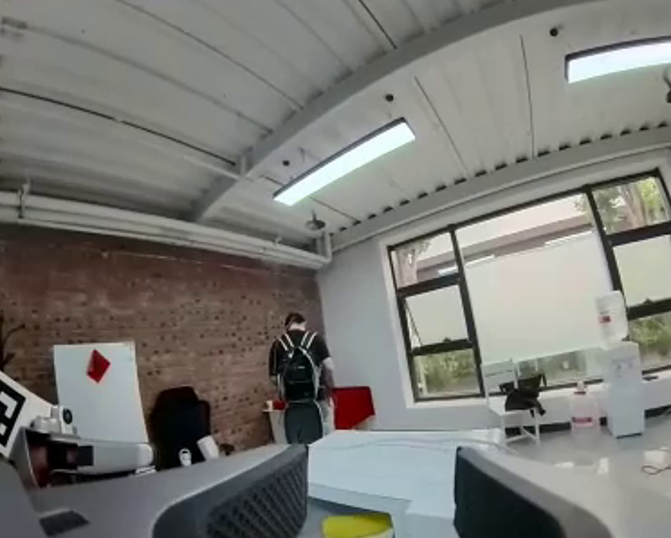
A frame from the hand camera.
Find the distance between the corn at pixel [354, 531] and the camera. About 0.43 metres.
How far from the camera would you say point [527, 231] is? That's 2.73 metres.
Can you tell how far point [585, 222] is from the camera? Depth: 2.30 metres.
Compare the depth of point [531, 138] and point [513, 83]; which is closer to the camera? Point [513, 83].
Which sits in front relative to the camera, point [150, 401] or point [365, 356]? Going with point [150, 401].
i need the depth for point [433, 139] Looks like 2.29 metres.
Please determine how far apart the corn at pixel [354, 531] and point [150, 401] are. ~2.43 metres
